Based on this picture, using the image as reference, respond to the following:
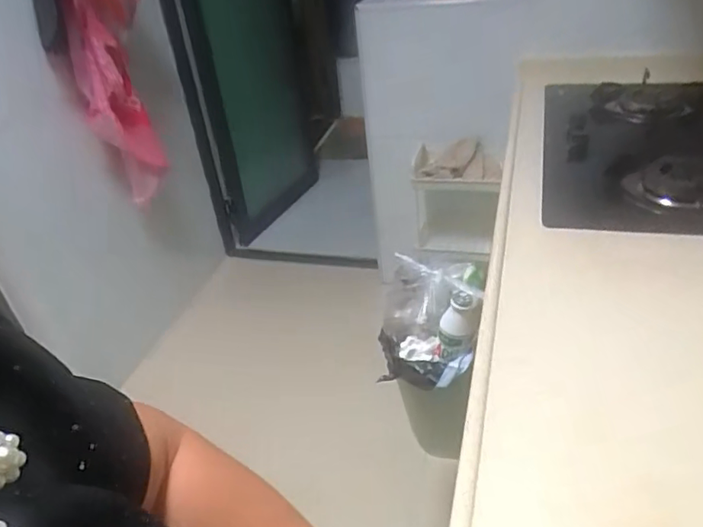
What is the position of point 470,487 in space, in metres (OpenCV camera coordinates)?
(0.119, 0.225, 0.567)

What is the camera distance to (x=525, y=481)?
1.863 ft

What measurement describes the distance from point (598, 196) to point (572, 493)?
3.099 feet

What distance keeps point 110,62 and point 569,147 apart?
4.486 ft

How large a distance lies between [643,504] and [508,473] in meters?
0.124

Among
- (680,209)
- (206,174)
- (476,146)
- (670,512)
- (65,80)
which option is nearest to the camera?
(670,512)

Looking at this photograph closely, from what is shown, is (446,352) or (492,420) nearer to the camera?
(492,420)

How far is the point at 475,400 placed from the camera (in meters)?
0.674

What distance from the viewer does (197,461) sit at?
0.375 m

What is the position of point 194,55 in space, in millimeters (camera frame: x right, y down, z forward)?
(-578, -763, 2077)

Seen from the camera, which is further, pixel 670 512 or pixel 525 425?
pixel 525 425

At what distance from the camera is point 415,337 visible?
3.171 feet

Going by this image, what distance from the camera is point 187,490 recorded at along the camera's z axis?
1.190ft

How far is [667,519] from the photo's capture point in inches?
20.43

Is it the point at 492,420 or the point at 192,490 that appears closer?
the point at 192,490

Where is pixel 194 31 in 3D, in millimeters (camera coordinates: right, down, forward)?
(-553, -819, 1994)

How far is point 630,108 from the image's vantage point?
1511mm

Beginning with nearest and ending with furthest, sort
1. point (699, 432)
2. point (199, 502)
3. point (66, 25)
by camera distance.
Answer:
point (199, 502) → point (699, 432) → point (66, 25)

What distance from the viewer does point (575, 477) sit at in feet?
1.860

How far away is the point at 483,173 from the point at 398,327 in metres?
1.107

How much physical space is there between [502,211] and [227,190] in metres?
2.028

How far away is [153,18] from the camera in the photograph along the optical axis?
2.004 meters

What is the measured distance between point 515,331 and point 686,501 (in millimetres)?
302
